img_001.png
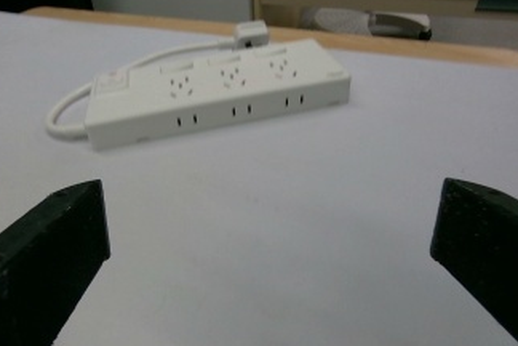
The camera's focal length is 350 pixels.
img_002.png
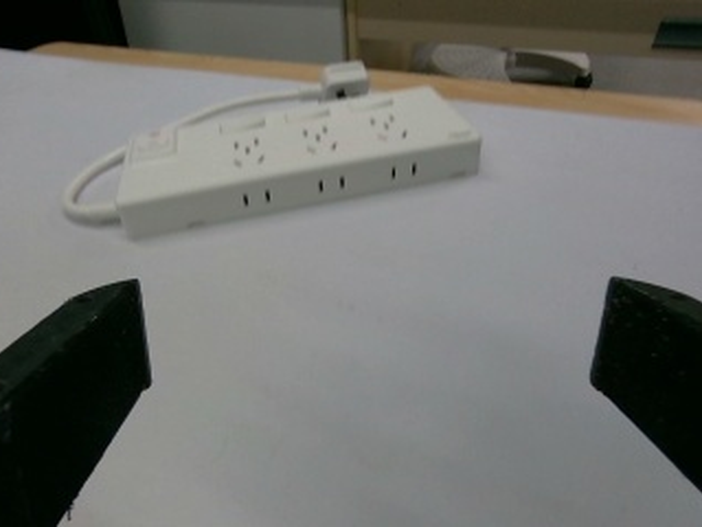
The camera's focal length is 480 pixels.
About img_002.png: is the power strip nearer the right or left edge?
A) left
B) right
A
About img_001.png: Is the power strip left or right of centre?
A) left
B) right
A
